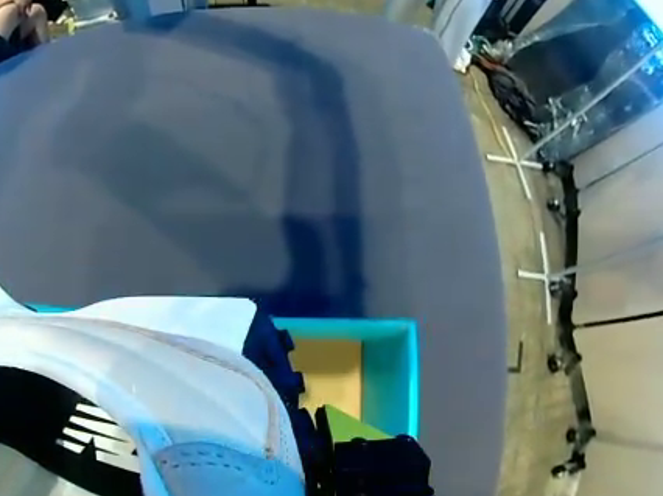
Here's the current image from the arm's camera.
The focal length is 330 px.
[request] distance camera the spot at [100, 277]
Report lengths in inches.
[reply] Around 13.8 inches.
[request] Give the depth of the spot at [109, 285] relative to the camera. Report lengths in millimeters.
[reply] The camera is 352 millimeters from the spot at [109, 285].
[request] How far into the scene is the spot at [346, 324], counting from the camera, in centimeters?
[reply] Around 25.8 centimeters.
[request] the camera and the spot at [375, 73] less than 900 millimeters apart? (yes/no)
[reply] Yes.
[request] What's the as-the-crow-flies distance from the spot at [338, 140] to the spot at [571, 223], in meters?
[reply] It comes to 1.823 meters.
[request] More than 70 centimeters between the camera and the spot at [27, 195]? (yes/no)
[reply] No.
